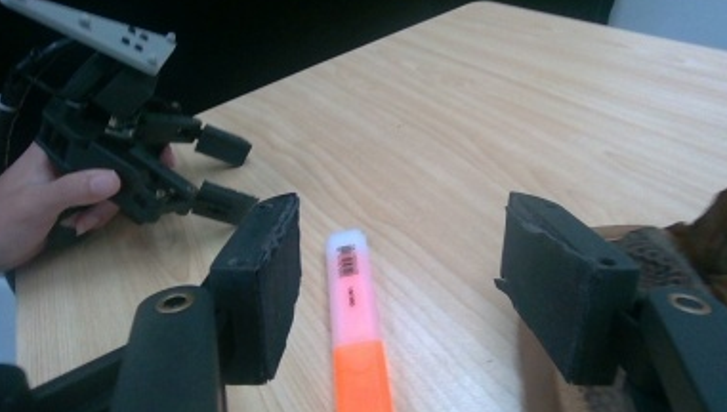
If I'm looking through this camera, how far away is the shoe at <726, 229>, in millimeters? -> Around 183 millimeters
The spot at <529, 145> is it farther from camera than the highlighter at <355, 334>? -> Yes
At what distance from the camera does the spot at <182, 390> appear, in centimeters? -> Around 5.1 centimeters
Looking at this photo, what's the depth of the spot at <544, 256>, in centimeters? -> Around 8.1 centimeters
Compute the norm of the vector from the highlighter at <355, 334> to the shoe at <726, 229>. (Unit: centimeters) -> Around 17.5 centimeters
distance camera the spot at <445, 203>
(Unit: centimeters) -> Around 28.3 centimeters
